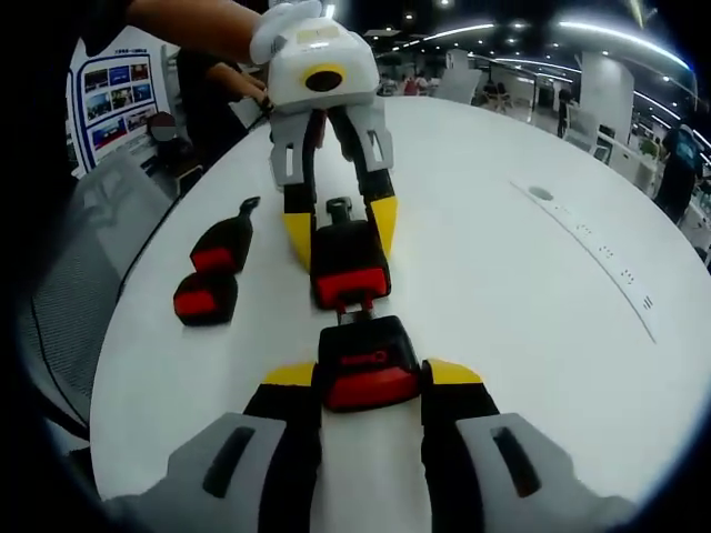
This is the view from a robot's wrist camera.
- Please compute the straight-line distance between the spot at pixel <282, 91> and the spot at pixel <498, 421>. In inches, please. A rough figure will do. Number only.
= 8
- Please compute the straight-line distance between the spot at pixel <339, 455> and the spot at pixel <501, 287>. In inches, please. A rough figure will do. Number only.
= 6
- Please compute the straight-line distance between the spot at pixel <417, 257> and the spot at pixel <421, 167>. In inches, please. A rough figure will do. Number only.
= 8
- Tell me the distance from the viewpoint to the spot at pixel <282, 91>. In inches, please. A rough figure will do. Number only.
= 5
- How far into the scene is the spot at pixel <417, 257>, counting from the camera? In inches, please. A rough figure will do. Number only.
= 8
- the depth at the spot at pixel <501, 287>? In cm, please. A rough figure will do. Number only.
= 16
